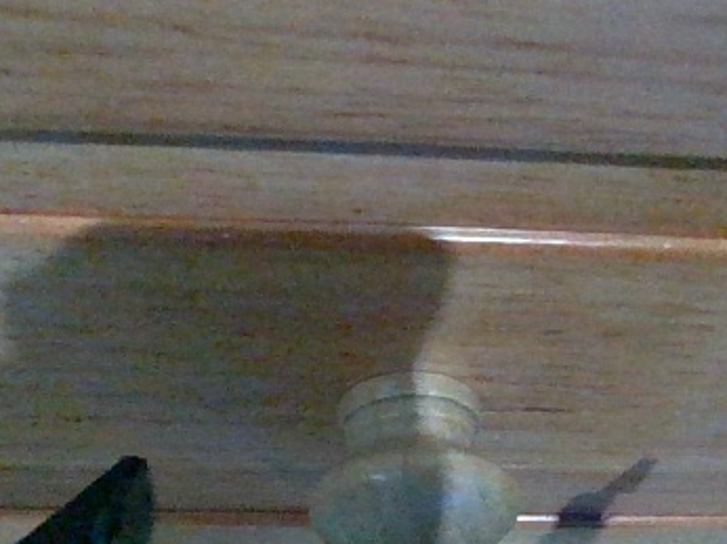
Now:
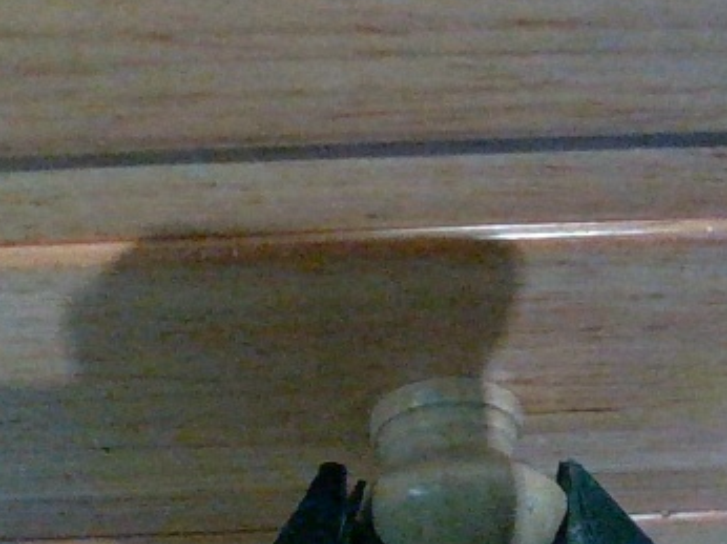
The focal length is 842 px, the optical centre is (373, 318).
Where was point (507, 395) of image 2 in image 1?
moved
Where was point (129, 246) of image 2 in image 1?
moved
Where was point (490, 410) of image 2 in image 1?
moved
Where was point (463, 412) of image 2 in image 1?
moved
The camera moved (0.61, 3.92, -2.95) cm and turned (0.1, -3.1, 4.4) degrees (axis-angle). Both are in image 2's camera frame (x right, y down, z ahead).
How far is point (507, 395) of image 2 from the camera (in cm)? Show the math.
In image 1: it moved, so can't triangulate
Depth by eye ≈ 10.1 cm
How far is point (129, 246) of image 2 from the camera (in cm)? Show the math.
In image 1: it moved, so can't triangulate
Depth by eye ≈ 7.8 cm
